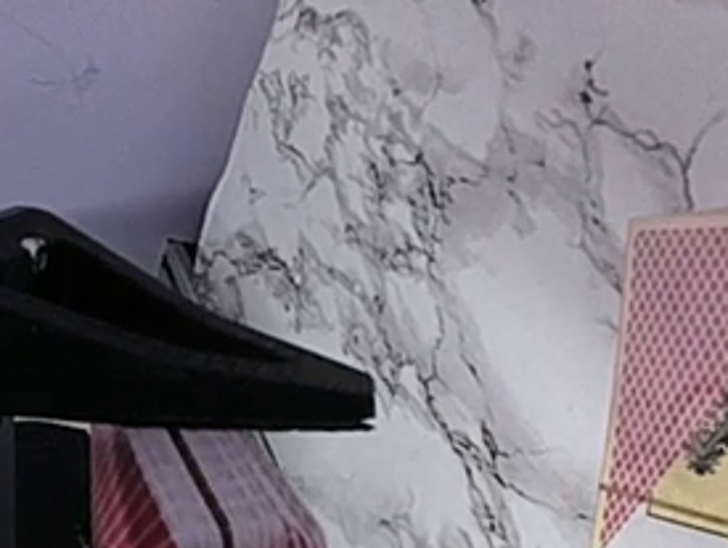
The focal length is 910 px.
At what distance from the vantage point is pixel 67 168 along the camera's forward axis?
536mm

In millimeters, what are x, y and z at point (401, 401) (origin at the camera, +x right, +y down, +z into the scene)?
(14, 47, 341)

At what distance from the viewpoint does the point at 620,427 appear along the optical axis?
0.220 metres

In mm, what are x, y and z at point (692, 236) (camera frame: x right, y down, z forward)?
(78, -9, 207)

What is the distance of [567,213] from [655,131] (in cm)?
4.0

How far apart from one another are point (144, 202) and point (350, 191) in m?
0.226

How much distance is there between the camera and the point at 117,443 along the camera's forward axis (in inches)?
5.00

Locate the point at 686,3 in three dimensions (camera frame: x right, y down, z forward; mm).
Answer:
(91, -75, 239)

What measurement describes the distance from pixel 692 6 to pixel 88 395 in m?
0.197

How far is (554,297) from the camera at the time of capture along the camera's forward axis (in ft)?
0.903

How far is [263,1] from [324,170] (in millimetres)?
170

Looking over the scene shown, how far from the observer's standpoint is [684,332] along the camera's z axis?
20.7cm

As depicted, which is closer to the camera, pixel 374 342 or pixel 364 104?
pixel 374 342

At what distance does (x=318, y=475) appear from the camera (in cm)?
38.4

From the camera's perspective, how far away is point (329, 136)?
0.414 m

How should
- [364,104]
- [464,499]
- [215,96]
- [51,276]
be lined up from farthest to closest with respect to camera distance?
[215,96] → [364,104] → [464,499] → [51,276]

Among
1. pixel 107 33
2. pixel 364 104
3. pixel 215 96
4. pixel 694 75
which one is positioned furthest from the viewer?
pixel 215 96

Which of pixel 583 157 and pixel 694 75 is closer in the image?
pixel 694 75

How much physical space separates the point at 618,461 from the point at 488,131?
0.445ft

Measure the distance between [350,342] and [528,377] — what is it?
0.365 ft

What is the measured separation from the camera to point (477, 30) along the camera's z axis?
1.066ft

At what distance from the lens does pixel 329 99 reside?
418 millimetres
